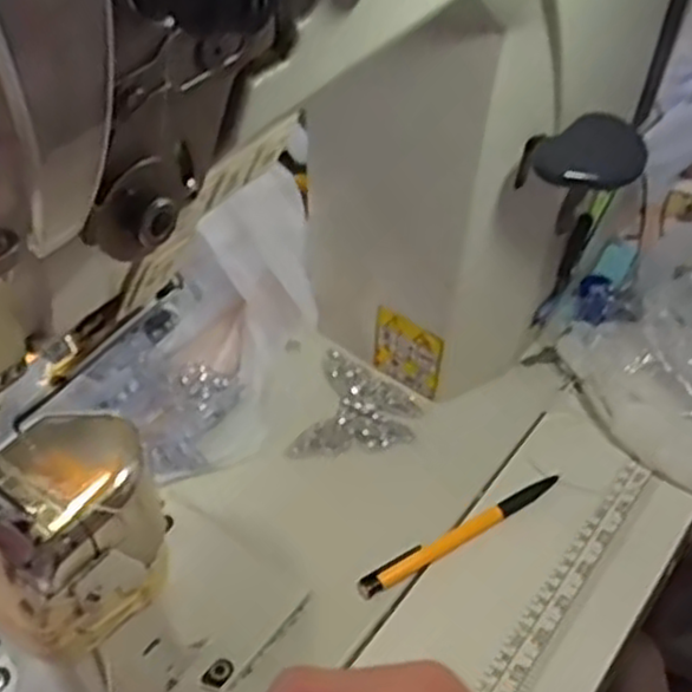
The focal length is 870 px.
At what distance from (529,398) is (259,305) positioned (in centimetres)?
19.1

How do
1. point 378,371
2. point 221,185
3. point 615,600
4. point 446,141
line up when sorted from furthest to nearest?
point 378,371 > point 615,600 > point 446,141 > point 221,185

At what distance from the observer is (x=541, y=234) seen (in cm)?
51.4

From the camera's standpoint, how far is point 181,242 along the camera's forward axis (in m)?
0.270

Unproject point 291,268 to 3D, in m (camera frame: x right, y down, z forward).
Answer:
(-0.032, -0.046, 0.527)

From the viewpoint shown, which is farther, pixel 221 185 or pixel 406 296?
pixel 406 296

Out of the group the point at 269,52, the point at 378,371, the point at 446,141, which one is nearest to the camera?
the point at 269,52

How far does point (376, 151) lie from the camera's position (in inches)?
18.14

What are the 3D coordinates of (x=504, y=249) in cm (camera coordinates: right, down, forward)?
(9.1, -5.5, 49.8)

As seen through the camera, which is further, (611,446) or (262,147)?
(611,446)

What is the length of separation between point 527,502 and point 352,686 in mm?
253

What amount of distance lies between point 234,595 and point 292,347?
173mm

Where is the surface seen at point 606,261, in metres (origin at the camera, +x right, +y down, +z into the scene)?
(0.196, -0.064, 0.653)

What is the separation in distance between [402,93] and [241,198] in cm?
11.1

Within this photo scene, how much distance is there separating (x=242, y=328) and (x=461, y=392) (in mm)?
151

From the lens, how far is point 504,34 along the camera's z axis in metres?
0.377

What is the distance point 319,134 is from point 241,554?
0.237m

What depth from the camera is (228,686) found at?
0.442m

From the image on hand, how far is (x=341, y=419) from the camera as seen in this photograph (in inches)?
21.71

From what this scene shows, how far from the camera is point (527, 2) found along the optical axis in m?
0.359

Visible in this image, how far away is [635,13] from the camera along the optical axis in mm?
470

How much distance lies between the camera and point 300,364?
0.579 m
